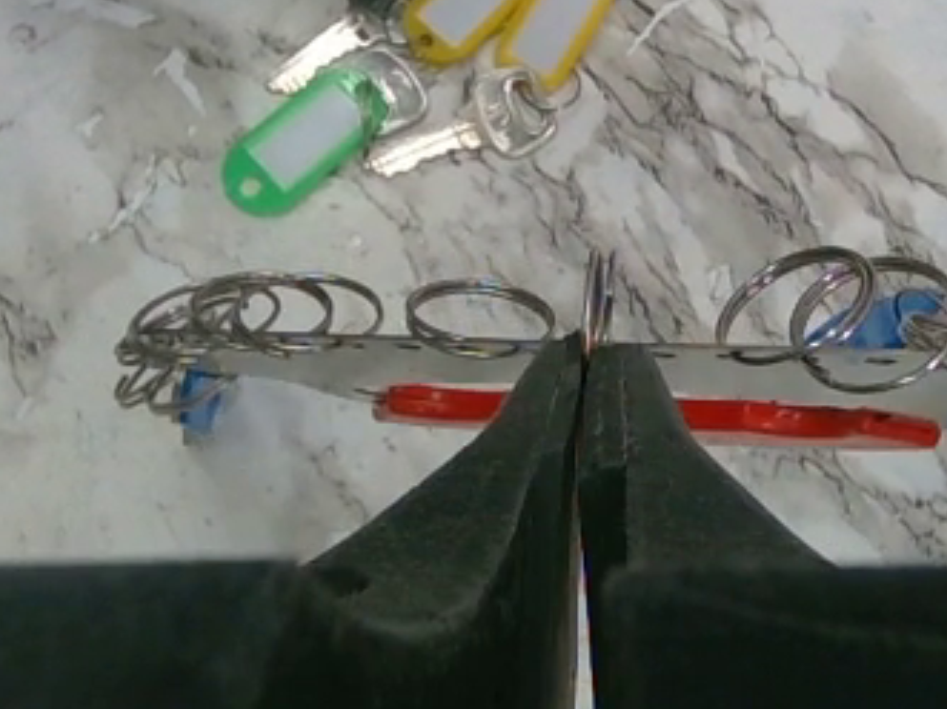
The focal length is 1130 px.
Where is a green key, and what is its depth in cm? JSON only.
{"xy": [324, 130], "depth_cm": 30.0}
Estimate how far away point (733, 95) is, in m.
0.336
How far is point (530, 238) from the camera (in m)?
0.311
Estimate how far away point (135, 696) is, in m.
0.032
